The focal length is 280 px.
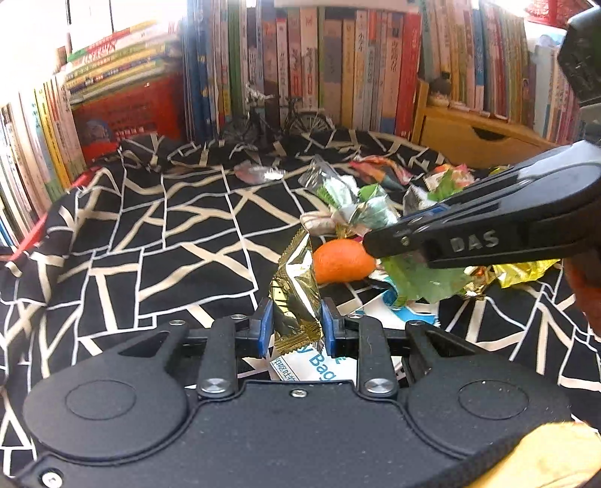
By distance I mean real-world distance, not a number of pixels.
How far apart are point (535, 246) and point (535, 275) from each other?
0.216m

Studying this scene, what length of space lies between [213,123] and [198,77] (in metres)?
0.077

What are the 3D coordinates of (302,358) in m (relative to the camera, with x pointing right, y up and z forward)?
(0.003, -0.083, 0.181)

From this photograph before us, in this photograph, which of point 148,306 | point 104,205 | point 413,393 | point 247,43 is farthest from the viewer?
point 247,43

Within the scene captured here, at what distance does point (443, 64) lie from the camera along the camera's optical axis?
33.8 cm

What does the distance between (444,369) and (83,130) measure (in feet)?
1.882

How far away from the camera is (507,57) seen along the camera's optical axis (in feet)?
0.978

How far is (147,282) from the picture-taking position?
0.233 m

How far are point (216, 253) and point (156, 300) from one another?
0.073 m

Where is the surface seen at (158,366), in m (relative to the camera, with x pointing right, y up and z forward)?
(-0.037, -0.034, 0.062)

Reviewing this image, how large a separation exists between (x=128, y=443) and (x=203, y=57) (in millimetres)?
425

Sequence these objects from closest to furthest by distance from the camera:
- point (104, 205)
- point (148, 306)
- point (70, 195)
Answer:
point (148, 306), point (70, 195), point (104, 205)

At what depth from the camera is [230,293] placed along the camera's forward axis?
22.5 cm

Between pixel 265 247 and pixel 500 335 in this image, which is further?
pixel 265 247

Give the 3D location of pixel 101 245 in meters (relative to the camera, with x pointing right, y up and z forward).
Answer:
(-0.227, -0.010, 0.268)

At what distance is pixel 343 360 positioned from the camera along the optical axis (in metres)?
0.179

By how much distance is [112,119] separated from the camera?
370mm

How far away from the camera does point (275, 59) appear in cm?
35.4

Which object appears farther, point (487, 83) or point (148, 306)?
point (487, 83)

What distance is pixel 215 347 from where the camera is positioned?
0.077m

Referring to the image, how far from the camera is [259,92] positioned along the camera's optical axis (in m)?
0.382

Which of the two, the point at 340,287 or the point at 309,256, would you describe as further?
the point at 340,287

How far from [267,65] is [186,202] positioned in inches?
9.08
